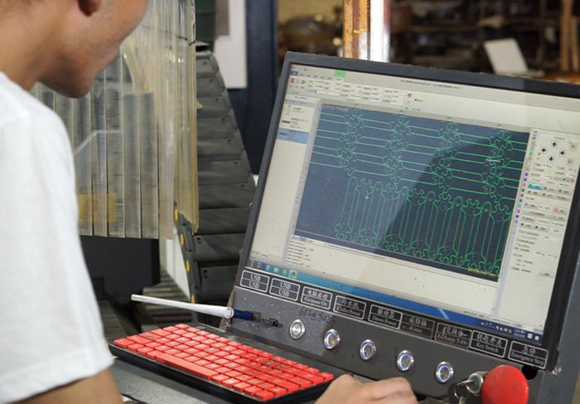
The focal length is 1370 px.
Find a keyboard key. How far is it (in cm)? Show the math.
Location: (186, 366)
Edges: (157, 356), (215, 375)
Span in the image = sqrt((215 - 157)^2 + (375 - 356)^2) = 61 px
Real span ≈ 8.0 cm
Depth = focal length * real span / span in the image = 1370 * 8.0 / 61 = 179.7 cm
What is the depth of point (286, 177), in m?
1.92
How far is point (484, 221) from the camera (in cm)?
175.0
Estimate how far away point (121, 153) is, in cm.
237.3
